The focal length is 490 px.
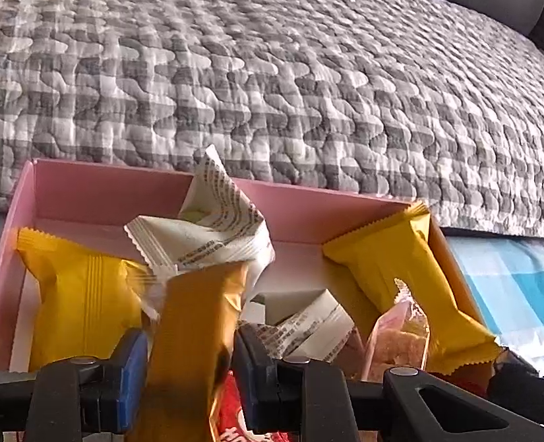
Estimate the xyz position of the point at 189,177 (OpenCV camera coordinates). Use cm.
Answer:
(-4.5, -2.4, 26.5)

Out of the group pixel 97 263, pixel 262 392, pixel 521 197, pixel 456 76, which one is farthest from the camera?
pixel 456 76

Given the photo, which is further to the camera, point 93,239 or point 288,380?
point 93,239

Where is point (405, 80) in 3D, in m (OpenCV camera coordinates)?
(0.114, -0.116, 0.393)

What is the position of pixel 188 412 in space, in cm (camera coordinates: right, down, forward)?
(-2.6, 6.3, 15.2)

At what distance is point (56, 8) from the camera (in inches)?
13.31

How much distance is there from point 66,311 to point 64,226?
0.310 feet

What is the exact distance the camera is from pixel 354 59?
15.43 inches

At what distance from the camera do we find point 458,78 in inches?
17.68

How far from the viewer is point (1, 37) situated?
0.288 meters

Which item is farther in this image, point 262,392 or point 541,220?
point 541,220

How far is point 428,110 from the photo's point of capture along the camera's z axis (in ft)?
1.259

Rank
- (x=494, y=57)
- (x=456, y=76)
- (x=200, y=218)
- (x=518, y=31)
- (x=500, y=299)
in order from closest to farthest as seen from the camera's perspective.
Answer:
(x=200, y=218), (x=500, y=299), (x=456, y=76), (x=494, y=57), (x=518, y=31)

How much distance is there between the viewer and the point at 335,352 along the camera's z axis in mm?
206

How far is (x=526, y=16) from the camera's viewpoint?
35.60 inches

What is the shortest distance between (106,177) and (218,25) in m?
0.199

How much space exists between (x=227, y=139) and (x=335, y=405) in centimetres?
24.5

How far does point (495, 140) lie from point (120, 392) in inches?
16.03

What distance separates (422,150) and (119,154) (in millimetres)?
223

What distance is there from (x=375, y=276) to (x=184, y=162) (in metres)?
0.134

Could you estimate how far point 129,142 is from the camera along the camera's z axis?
28.9cm

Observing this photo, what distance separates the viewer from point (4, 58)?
0.276 meters

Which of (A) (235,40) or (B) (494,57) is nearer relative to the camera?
(A) (235,40)
